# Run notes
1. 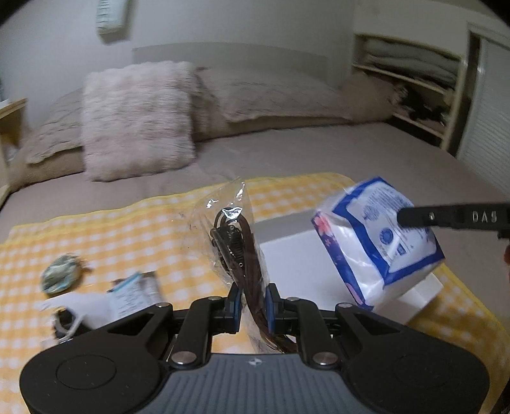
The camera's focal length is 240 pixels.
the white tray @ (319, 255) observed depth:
41.5 centimetres.
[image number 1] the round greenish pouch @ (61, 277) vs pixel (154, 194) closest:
The round greenish pouch @ (61, 277).
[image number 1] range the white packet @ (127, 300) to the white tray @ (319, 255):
33.0 centimetres.
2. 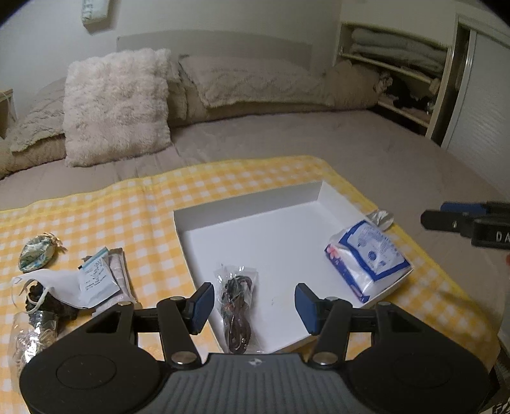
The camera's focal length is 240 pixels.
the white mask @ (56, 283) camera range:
23.3 centimetres.
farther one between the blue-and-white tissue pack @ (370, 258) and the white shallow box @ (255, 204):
The white shallow box.
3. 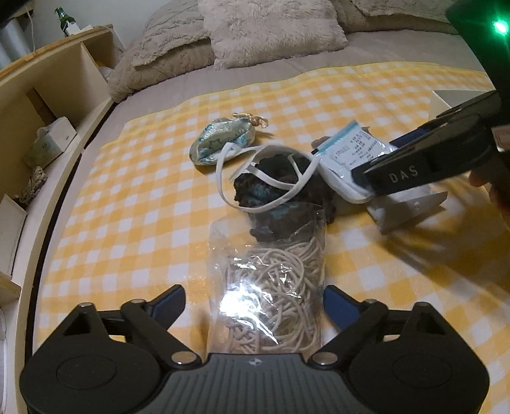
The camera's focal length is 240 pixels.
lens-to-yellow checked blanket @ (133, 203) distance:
27.5 centimetres.
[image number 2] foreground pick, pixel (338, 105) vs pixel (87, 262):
Pixel (87, 262).
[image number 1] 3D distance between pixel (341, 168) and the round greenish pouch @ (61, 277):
78.2 centimetres.
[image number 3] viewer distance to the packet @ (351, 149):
22.8 centimetres.
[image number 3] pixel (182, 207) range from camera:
25.1 centimetres.
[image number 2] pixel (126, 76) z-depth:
56.2 centimetres.
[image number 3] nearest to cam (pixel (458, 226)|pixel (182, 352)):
Pixel (182, 352).
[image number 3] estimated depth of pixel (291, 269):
13.0 centimetres.
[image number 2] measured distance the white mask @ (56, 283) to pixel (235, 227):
31.5 centimetres.
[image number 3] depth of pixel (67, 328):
5.9 centimetres.
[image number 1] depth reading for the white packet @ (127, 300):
29.2 centimetres.
